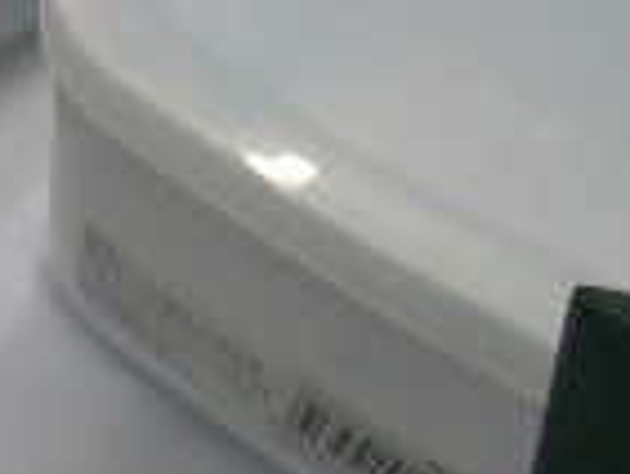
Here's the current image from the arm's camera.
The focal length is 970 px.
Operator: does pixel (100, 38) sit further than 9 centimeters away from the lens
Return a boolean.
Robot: True
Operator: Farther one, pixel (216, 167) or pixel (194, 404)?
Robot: Of pixel (216, 167) and pixel (194, 404), the one with the larger depth is pixel (194, 404).
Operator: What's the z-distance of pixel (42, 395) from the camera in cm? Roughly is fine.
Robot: The camera sees pixel (42, 395) at a depth of 16 centimeters.
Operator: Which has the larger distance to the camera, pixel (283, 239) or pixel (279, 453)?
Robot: Between pixel (283, 239) and pixel (279, 453), the one lying at greater depth is pixel (279, 453).
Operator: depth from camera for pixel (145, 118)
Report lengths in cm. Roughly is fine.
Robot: Measured from the camera, pixel (145, 118) is 13 centimeters away.
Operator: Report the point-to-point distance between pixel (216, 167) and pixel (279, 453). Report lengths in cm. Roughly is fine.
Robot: The distance of pixel (216, 167) from pixel (279, 453) is about 6 centimeters.
